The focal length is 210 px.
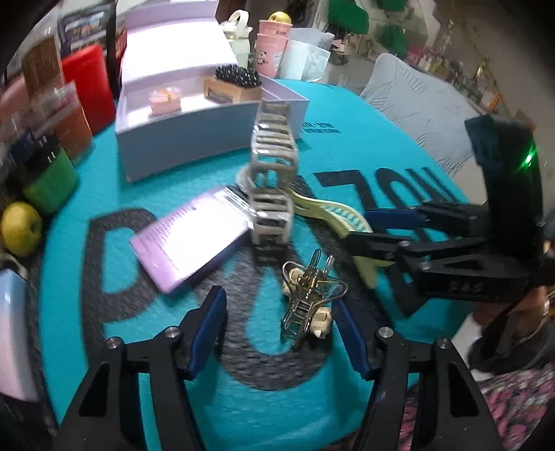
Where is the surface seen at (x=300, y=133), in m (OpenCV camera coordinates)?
(0.032, -0.137, 0.263)

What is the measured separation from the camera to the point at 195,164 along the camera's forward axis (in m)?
0.202

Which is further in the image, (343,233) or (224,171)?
(224,171)

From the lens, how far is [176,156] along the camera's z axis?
189 millimetres

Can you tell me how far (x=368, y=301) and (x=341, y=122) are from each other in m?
0.316

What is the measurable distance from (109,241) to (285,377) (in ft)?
0.548

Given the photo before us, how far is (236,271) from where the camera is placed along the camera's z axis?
0.478 ft

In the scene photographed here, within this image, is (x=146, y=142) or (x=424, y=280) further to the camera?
(x=146, y=142)

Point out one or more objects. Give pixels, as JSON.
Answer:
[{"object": "gold wire clip", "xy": [309, 302]}]

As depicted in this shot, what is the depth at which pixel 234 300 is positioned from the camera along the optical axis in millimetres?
133

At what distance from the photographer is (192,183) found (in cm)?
18.7

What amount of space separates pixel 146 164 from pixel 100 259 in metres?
0.102

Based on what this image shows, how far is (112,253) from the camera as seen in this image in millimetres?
132

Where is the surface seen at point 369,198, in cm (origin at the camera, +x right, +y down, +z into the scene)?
(10.5, -4.1, 22.1)

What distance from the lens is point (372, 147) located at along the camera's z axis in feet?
0.980

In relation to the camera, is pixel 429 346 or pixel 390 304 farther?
pixel 390 304

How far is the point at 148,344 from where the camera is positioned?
69mm

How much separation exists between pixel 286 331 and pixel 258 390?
1.66 inches
